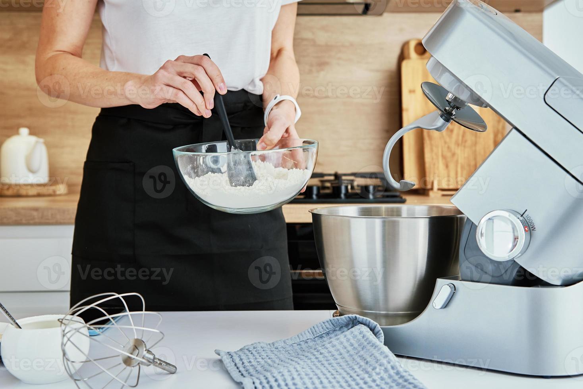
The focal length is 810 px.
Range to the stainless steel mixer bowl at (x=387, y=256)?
Relative to the camera, the stainless steel mixer bowl at (x=387, y=256) sits at a depth of 1.15m.
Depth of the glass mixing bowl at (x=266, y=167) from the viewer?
Along the camera's viewing axis, the glass mixing bowl at (x=266, y=167) is 1.30m out.
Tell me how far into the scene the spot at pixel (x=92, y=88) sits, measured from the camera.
The distance from the camera to the spot at pixel (x=92, y=88) is 1.53m.
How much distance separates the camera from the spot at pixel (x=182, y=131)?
The scene depth at the spot at pixel (x=182, y=131) is 1.71m.
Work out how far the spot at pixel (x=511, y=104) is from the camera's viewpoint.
The range from the camera to the spot at pixel (x=511, y=104) is 1.08m.
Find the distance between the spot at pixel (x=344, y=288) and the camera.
Measured from the camera, the spot at pixel (x=344, y=288) is 1.21m away.
